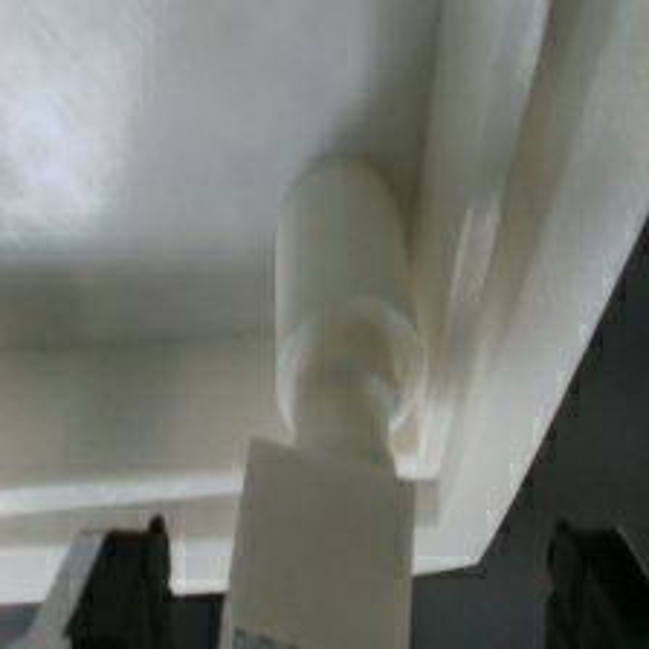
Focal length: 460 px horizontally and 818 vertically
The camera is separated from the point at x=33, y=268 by 116 millimetres.
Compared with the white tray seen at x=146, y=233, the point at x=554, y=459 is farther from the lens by 68 millimetres.
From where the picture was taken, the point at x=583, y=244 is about 90 millimetres away.
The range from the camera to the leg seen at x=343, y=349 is 92 millimetres.
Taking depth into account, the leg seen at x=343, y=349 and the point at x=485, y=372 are 37 millimetres apart.
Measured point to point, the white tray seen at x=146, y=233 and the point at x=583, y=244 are 98 millimetres apart.
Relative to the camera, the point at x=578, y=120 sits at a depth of 77 millimetres.
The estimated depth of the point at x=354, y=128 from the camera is 106 millimetres.
